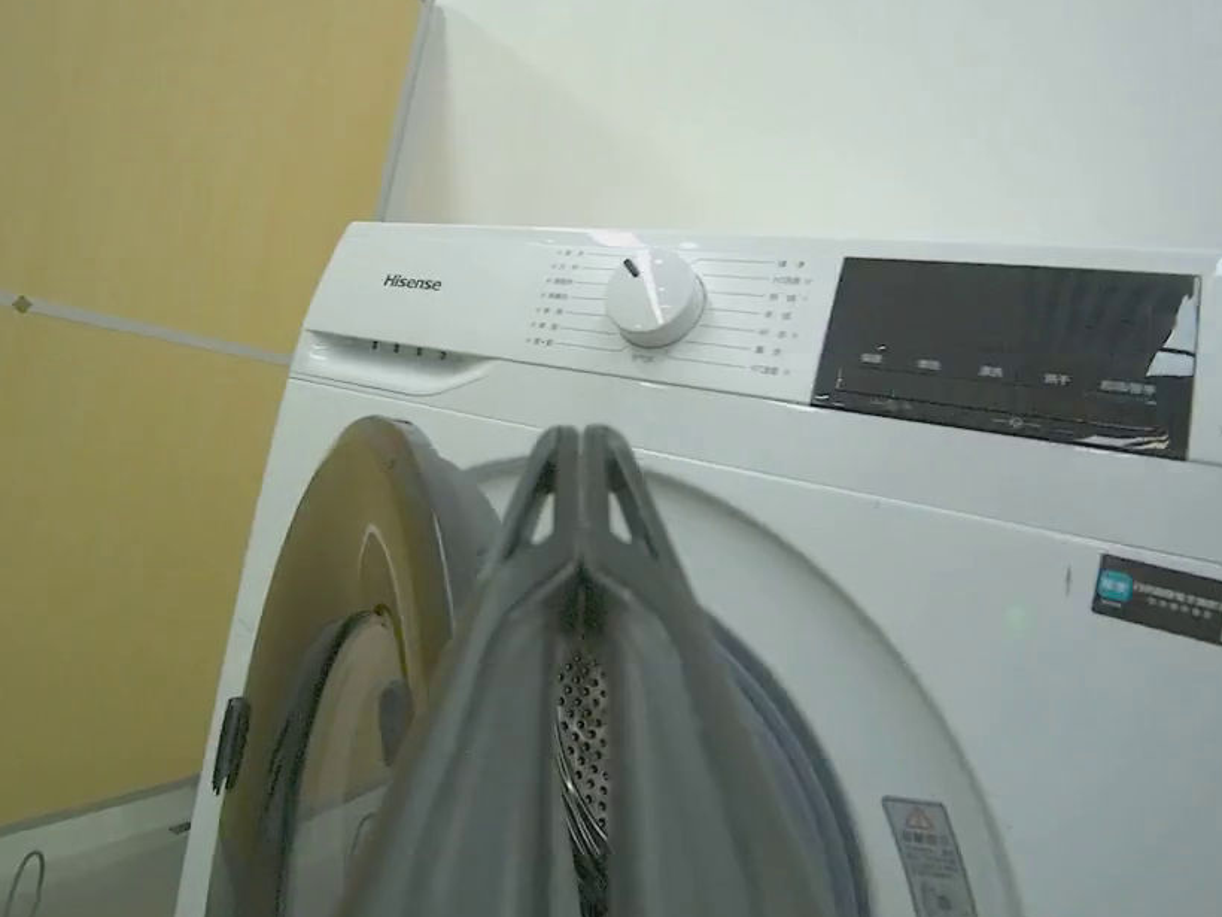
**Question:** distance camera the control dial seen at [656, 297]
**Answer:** 0.443 m

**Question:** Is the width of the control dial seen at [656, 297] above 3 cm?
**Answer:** yes

